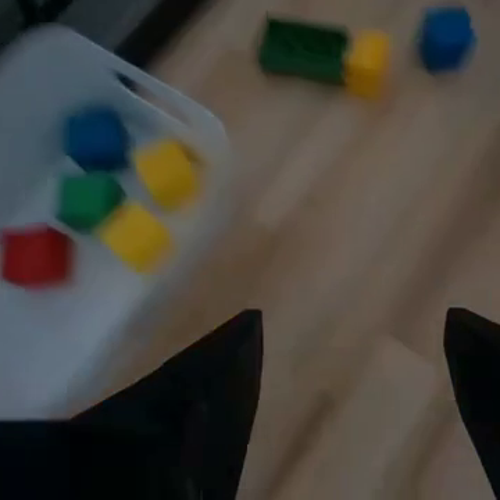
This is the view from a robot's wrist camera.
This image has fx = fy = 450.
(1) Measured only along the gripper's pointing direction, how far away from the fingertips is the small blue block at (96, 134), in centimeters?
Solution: 19.3 cm.
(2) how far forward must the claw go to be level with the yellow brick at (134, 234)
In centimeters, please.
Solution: Roughly 15.7 cm.
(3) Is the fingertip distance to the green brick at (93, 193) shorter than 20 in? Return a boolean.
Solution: true
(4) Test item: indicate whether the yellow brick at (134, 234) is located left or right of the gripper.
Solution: That's left.
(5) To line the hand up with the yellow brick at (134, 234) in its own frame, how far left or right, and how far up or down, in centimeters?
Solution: To center the yellow brick at (134, 234) on the tool axis, the gripper moves 11.9 cm to the left and 2.4 cm down.
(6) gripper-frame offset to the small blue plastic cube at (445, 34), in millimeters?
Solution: Go 78 mm to the right, 93 mm up and 248 mm forward.
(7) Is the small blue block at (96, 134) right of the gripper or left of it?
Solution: left
